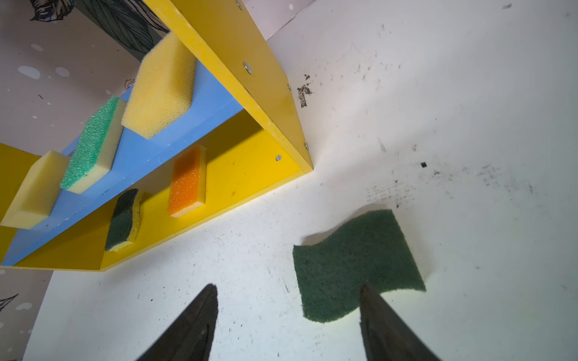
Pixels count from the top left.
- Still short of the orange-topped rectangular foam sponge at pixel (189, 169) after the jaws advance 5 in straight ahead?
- Yep
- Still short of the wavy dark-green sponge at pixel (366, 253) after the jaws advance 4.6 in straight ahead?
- Nope
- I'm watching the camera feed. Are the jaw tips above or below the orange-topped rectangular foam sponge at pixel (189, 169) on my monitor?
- Below
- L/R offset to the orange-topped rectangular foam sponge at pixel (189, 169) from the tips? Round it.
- 7 in to the left
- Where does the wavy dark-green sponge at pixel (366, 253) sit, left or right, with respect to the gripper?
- Right
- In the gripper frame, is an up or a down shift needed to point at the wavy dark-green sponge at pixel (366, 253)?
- Down
